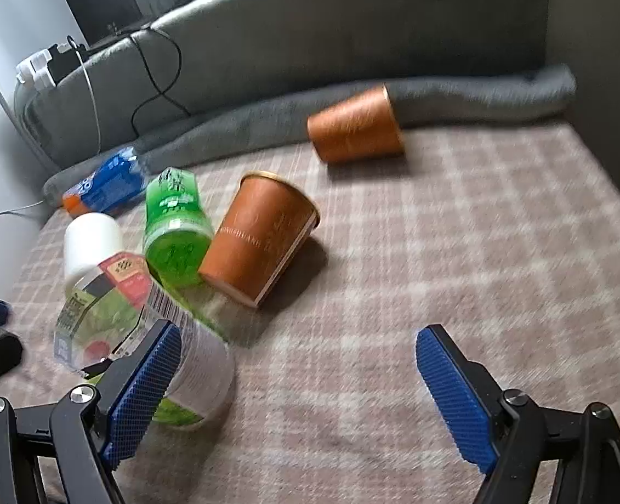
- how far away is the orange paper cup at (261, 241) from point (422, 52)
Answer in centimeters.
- 29.3cm
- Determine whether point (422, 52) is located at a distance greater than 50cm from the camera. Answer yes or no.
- No
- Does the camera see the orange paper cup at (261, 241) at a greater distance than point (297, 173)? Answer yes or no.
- No
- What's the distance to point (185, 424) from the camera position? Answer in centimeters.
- 19.3cm
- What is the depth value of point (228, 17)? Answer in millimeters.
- 312mm
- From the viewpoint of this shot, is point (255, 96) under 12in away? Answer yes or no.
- No
